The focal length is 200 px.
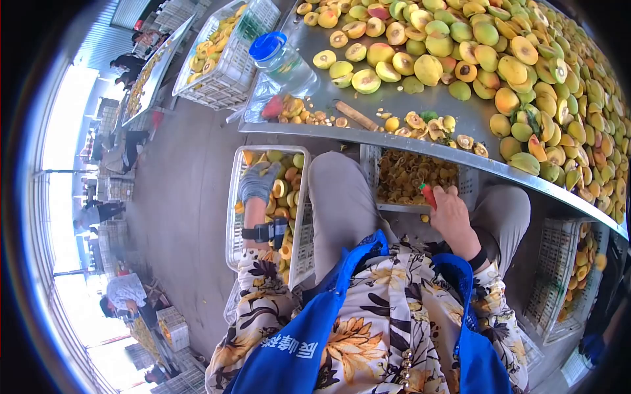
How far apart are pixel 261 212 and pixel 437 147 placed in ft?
1.199

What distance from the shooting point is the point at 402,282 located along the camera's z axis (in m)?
0.266

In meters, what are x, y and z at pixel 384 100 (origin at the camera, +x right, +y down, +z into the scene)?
(0.119, -0.245, 0.426)

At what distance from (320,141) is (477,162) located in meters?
0.739

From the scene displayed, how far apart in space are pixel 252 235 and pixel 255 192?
0.278ft

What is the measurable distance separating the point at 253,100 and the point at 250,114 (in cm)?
4.3

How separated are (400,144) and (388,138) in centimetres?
2.6

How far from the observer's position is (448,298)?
0.243 m

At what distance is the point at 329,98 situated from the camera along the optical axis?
18.46 inches

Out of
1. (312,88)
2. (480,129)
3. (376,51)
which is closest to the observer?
(480,129)

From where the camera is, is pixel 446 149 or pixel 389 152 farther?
pixel 389 152

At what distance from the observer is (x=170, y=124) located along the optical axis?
1.469 meters

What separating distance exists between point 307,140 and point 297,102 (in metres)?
0.460

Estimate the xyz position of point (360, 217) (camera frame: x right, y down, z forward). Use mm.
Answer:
(53, 28, 416)

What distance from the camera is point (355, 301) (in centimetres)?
23.1

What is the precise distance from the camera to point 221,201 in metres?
1.158

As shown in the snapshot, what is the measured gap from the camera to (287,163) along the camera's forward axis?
2.314 feet

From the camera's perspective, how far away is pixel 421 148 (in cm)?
34.7

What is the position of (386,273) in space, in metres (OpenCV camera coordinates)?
(0.082, 0.110, 0.295)

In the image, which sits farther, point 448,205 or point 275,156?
point 275,156

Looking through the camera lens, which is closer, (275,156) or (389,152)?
(275,156)

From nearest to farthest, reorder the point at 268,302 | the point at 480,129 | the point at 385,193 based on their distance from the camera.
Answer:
the point at 268,302 → the point at 480,129 → the point at 385,193

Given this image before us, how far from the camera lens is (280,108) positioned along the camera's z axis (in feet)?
1.557
